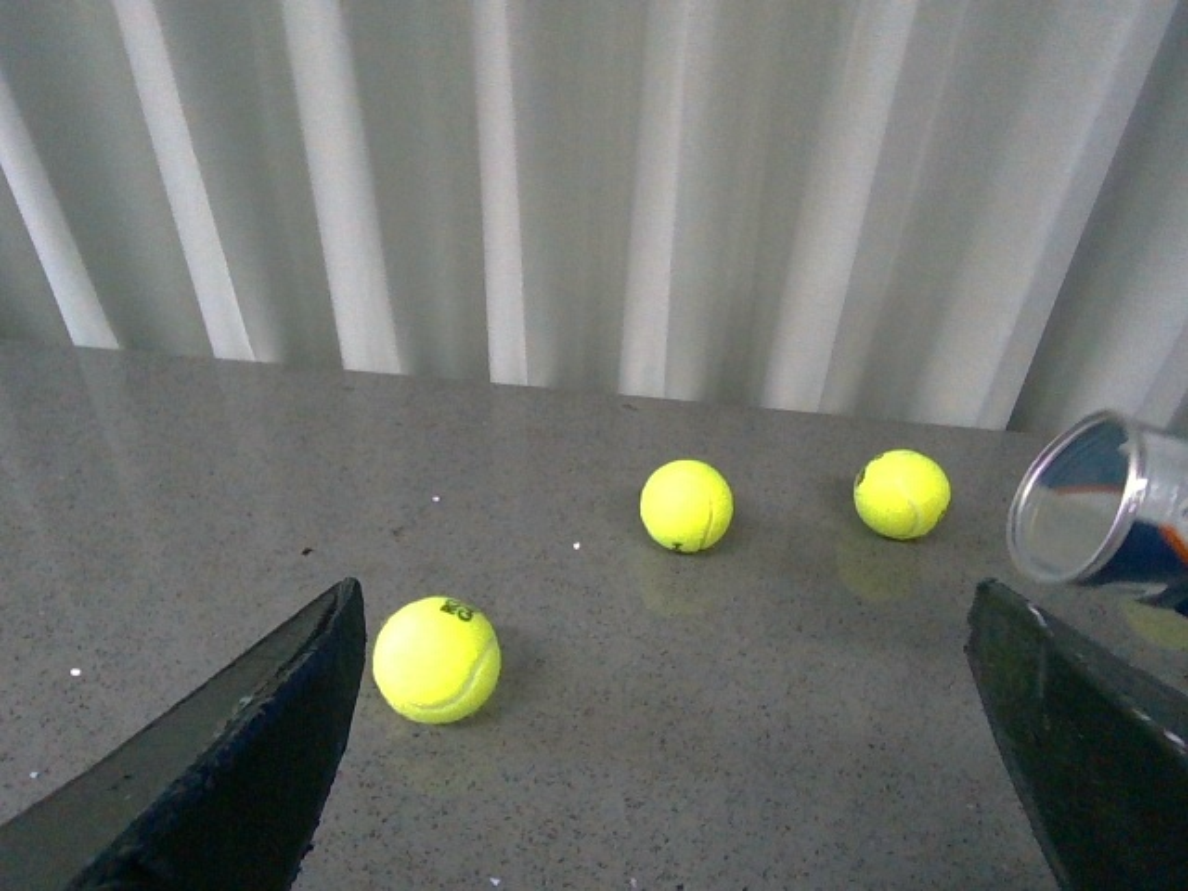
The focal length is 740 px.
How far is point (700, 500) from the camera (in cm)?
52.1
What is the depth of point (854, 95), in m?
0.594
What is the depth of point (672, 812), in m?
0.372
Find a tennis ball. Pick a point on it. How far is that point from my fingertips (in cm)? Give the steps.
Where the fingertips would meet: at (658, 612), depth ≈ 10.2 cm
Tennis ball: at (435, 659), depth ≈ 38.3 cm
Forward = object depth - fingertip depth = 38.3 - 10.2 = 28.1 cm
Right of the fingertips ≈ -9.1 cm
Down from the fingertips ≈ 8.4 cm
Total distance = √(forward² + right² + down²) = √(28.1² + (-9.1)² + 8.4²) = 30.7 cm
